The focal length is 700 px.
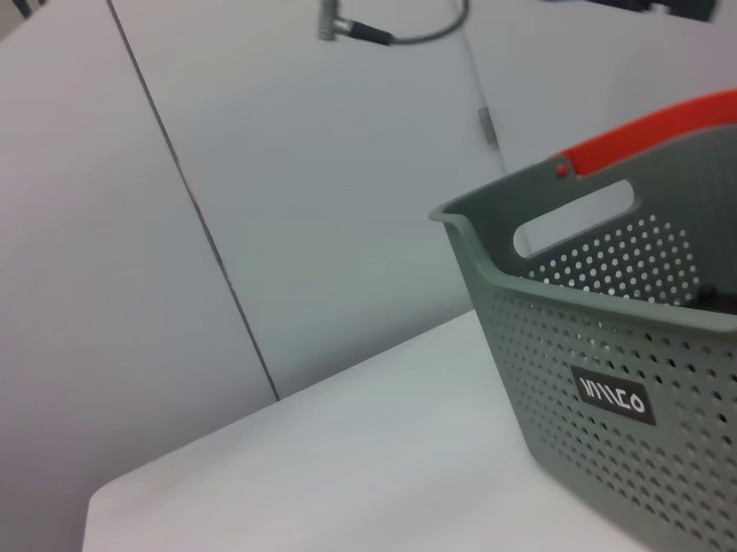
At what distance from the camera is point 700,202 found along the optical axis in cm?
53.3

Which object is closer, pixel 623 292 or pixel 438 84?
pixel 623 292

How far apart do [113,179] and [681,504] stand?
25.53 inches

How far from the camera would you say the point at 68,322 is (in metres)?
0.789

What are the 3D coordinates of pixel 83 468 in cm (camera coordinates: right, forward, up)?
(-34.3, 82.8, -22.2)

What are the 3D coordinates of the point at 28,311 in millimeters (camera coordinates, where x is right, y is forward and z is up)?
(-384, 779, -35)

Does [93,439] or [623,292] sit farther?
[93,439]

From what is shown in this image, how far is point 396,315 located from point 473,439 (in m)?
0.333

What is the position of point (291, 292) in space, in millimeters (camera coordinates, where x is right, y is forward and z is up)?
(-101, 839, -15)

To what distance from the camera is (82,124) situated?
0.751 meters

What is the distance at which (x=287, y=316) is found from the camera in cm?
84.4

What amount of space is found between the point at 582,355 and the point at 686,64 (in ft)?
1.884

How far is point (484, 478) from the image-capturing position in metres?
0.501

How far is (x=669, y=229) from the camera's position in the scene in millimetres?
539

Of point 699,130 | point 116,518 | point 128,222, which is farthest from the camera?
point 128,222

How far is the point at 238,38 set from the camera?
76.9 cm

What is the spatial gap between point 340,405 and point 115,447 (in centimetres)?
30.2

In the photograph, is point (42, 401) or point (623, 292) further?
point (42, 401)

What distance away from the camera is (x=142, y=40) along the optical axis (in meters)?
0.750

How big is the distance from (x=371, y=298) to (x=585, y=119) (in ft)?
1.107

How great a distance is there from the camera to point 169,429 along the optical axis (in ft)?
2.755

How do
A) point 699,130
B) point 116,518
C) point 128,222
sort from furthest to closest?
1. point 128,222
2. point 116,518
3. point 699,130

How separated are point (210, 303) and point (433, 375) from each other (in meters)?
0.286
